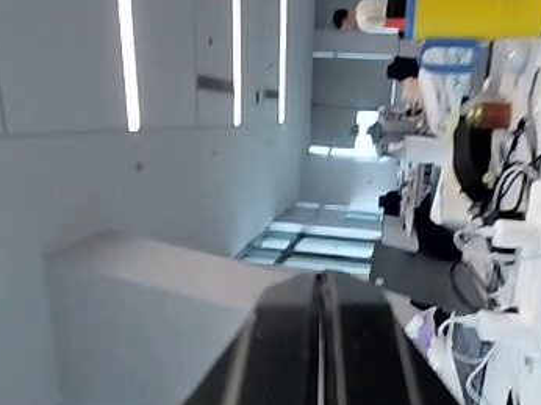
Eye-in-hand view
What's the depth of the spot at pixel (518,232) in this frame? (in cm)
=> 55.4 centimeters
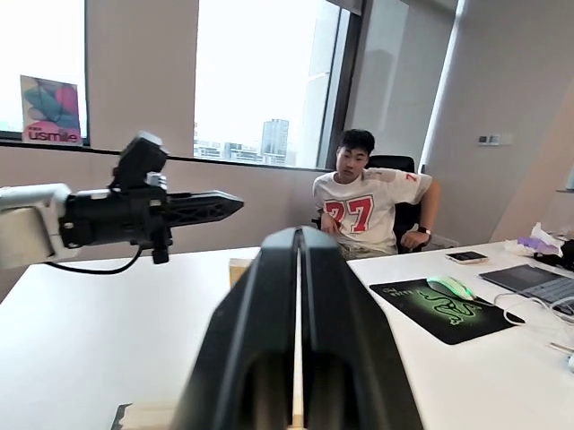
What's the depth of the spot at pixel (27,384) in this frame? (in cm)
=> 32.9 centimeters
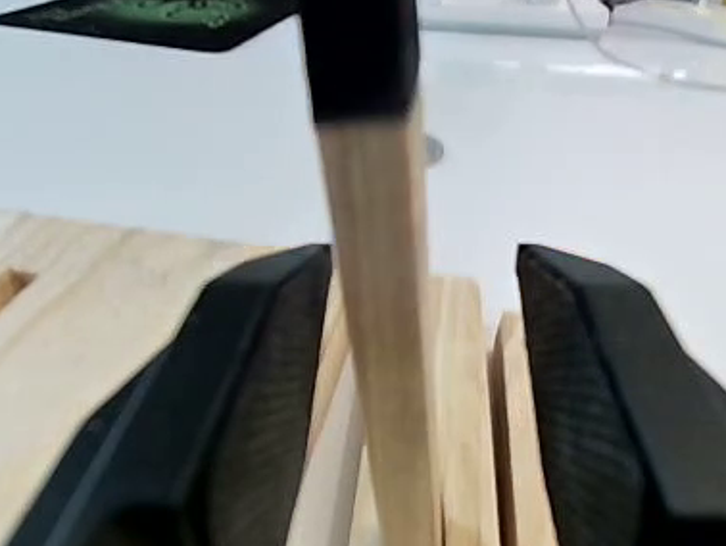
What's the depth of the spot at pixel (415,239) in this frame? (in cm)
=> 6.3 centimeters
